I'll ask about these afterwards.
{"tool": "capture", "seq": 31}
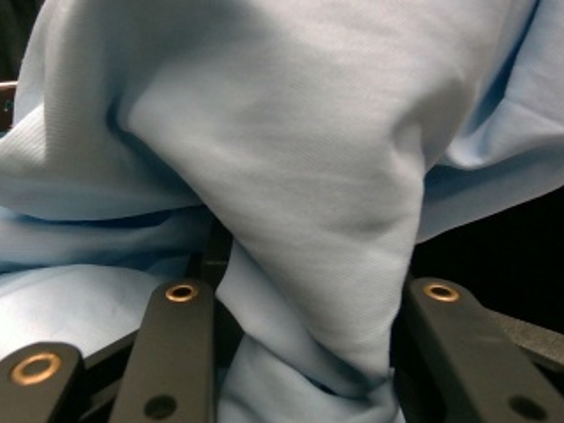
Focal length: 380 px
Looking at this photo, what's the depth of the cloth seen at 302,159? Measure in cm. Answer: 6.4 cm.
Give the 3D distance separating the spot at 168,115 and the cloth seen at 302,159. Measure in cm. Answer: Best guess: 2.6 cm.
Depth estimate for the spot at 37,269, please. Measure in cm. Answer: 9.8 cm.
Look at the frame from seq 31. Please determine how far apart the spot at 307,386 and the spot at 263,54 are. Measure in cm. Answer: Straight line: 6.0 cm.
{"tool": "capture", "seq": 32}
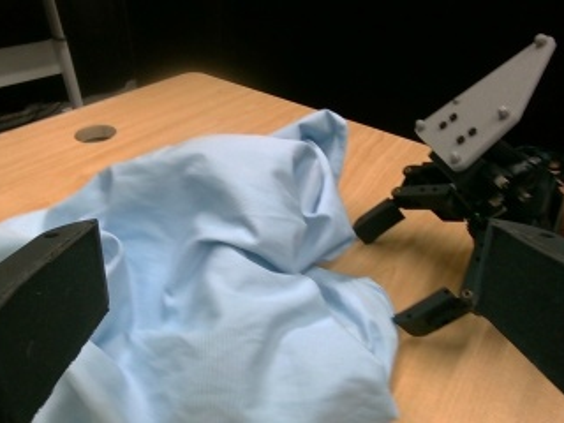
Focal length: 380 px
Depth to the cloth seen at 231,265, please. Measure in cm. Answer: Roughly 19.8 cm from the viewpoint.
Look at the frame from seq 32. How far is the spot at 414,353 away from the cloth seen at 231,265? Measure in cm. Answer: It's about 14.1 cm.
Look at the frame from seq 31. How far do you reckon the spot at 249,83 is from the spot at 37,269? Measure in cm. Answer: ~7.9 cm
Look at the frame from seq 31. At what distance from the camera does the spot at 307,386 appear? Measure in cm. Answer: About 7.3 cm.
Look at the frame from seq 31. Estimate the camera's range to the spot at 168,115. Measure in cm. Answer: Estimated at 6.8 cm.
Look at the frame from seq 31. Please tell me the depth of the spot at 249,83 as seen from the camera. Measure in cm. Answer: It's 6.4 cm away.
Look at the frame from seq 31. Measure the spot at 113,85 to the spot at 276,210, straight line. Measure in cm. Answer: It comes to 3.8 cm.
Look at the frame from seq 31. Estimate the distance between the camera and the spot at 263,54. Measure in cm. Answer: About 6.3 cm from the camera.
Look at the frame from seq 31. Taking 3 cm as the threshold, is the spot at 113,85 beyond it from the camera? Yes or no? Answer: Yes.
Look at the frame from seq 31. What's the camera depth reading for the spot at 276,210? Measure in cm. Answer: Roughly 6.5 cm.
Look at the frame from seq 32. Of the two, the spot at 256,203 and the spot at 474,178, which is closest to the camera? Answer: The nearer one is the spot at 256,203.
